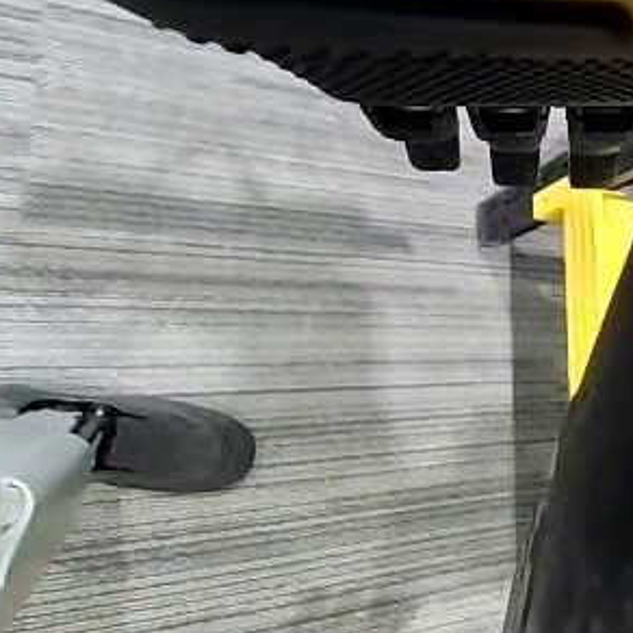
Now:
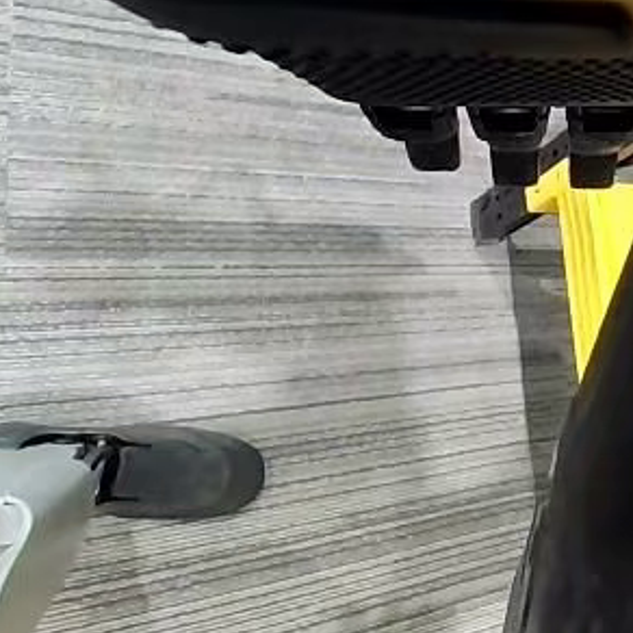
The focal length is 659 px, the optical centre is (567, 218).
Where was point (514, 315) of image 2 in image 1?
[511, 318]
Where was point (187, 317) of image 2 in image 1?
[191, 294]
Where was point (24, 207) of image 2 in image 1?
[44, 174]
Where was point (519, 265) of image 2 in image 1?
[519, 269]
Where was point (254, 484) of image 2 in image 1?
[244, 463]
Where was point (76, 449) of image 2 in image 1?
[75, 419]
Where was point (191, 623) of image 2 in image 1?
[170, 594]
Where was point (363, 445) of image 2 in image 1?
[352, 433]
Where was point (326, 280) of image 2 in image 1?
[330, 269]
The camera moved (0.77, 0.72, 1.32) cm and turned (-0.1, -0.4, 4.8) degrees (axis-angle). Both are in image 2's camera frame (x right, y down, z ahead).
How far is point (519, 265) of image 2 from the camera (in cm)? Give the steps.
Same point in image 1: (519, 269)
Lens distortion: small
Corrected for the turn = (519, 269) rotated by (0.1, 0.4, -4.8) degrees = (528, 271)
Disparity in x = 528 - 519 = 9 px, too small to triangulate
Depth by eye ≈ 67.9 cm
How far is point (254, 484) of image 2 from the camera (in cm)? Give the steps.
Same point in image 1: (244, 463)
Lens distortion: small
Corrected for the turn = (244, 463) rotated by (0.1, 0.4, -4.8) degrees = (271, 487)
Disparity in x = 271 - 254 = 17 px
Pixels from centre = 271 - 567 = -296 px
Depth = (focal length * move right - pixels from centre * move ahead) / disparity = (659 * 0.77 - (-296) * 1.32) / 17 = (507.43 - (-390.72)) / 17 = 898.15 / 17 = 52.8 cm
